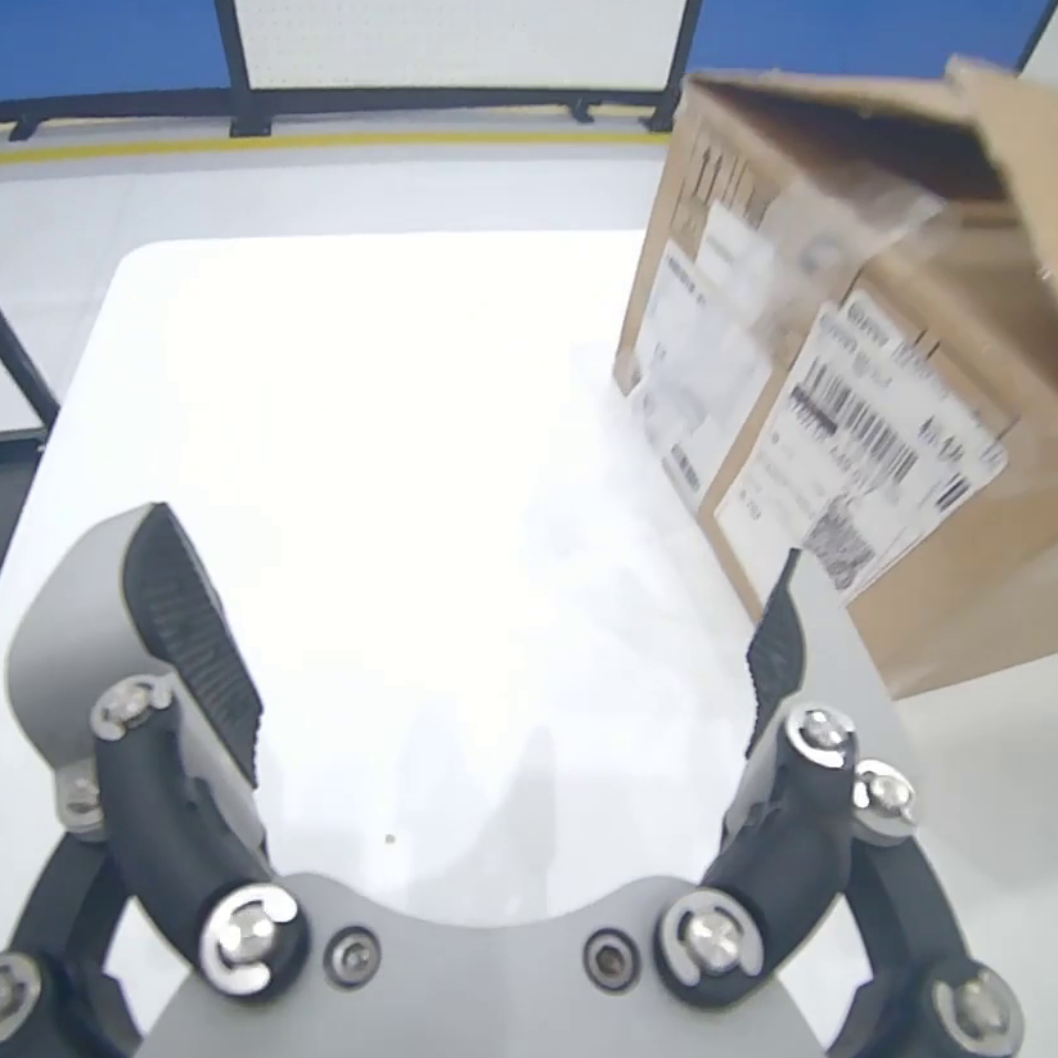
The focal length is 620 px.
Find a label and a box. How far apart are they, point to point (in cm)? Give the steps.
Label: at (869, 453), depth ≈ 19.4 cm
Box: at (966, 340), depth ≈ 15.5 cm
Offset across the image ≈ 2.5 cm
Depth offset = 19.4 - 15.5 = 3.9 cm
Distance = √(offset across the image² + depth offset²) = √(2.5² + 3.9²) = 4.6 cm
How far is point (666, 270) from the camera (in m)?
0.30
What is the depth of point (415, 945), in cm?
6.0
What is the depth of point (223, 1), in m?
1.79
